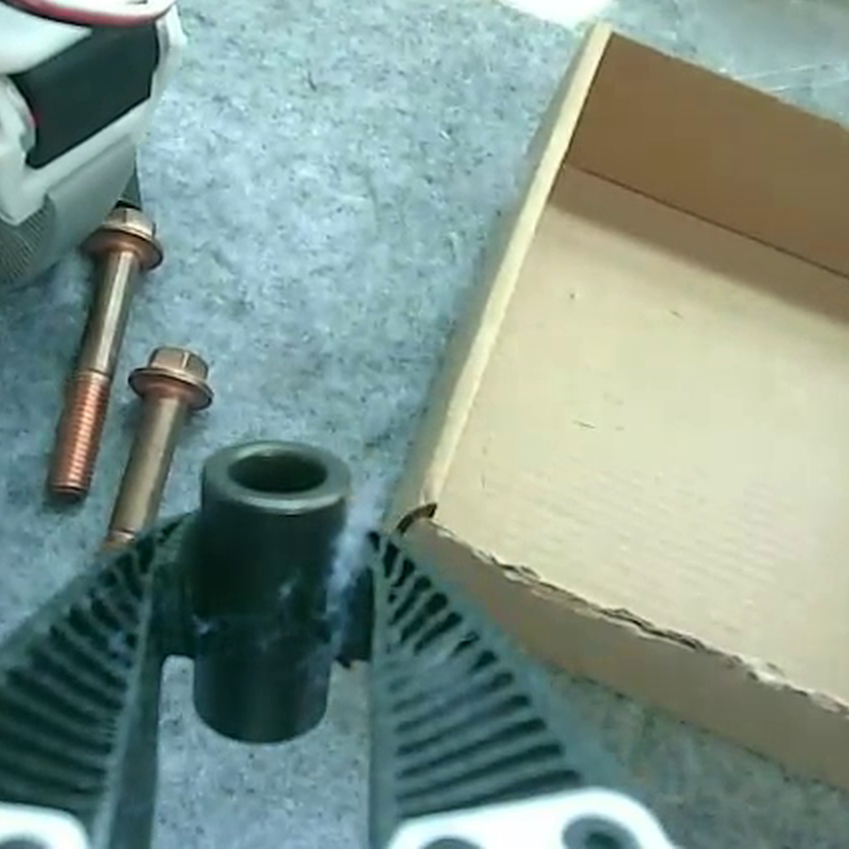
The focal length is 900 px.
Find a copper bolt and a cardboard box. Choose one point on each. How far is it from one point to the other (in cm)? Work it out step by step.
Copper bolt: at (123, 247), depth: about 22.9 cm
Cardboard box: at (669, 469), depth: about 23.6 cm
Offset across the image: about 15.3 cm
Depth offset = 23.6 - 22.9 = 0.7 cm
Total distance = sqrt(offset across the image^2 + depth offset^2) = sqrt(15.3^2 + 0.7^2) = 15.3 cm
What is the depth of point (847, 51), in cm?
32.4
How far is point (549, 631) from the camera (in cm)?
18.6
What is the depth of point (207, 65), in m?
0.281
